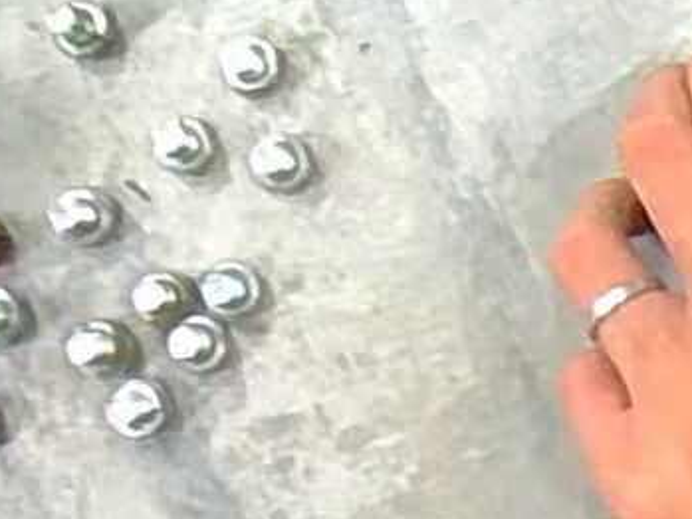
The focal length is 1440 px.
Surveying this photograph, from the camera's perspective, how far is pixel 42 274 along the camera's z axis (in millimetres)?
371

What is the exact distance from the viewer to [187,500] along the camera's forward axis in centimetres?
36.1

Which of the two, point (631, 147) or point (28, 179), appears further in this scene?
point (28, 179)

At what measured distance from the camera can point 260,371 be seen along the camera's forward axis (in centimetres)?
35.8

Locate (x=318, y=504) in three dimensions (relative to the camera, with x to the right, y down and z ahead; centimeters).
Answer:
(-0.7, 6.0, 35.4)

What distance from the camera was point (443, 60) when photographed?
1.147 ft

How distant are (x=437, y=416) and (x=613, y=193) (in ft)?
0.251

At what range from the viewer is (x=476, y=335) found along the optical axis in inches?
13.62

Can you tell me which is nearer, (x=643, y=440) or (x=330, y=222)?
(x=643, y=440)

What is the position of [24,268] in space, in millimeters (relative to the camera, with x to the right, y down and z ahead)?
(-80, 2, 372)

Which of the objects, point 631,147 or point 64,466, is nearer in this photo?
point 631,147

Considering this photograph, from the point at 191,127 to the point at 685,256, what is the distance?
5.09 inches

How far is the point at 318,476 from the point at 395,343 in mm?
38

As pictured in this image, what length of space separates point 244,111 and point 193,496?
0.313ft

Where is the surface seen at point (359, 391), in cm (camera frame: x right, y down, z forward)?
(0.3, 3.2, 35.1)

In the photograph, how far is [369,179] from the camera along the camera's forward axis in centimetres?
35.1

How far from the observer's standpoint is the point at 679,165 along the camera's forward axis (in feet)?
0.947

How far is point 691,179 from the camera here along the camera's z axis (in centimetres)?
28.8

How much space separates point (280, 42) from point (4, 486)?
0.429ft

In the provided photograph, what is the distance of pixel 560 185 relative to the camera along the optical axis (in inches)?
13.46

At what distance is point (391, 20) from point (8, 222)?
0.359ft
